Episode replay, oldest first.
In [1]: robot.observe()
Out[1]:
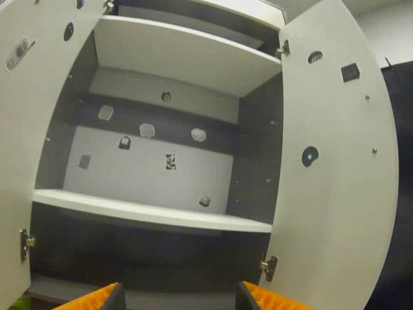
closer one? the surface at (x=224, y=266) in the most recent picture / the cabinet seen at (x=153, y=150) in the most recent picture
The surface at (x=224, y=266) in the most recent picture.
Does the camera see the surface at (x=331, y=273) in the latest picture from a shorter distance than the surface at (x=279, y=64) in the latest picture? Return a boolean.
True
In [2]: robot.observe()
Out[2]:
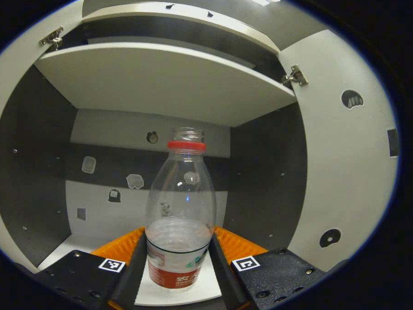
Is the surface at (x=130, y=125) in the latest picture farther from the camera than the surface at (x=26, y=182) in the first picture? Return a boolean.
True
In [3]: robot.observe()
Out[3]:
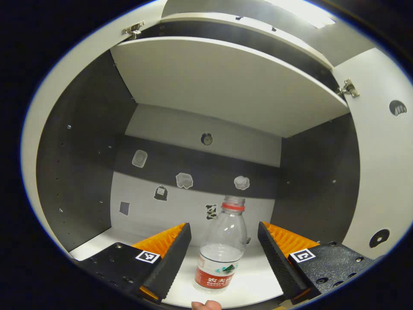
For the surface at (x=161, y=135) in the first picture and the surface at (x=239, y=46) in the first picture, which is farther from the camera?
The surface at (x=161, y=135) in the first picture.
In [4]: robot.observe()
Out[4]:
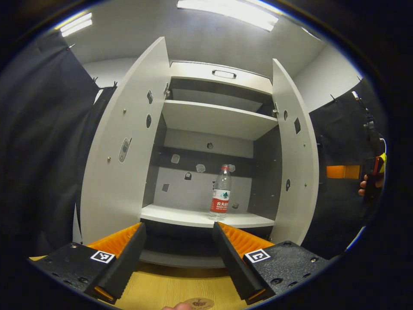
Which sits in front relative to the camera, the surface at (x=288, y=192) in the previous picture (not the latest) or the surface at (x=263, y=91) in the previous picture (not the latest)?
The surface at (x=263, y=91) in the previous picture (not the latest).
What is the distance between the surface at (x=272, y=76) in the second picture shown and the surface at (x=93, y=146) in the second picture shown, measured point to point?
About 50.6 cm.
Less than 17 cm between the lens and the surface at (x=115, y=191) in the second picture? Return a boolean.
False
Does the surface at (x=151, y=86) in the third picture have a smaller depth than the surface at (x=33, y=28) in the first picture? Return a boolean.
False
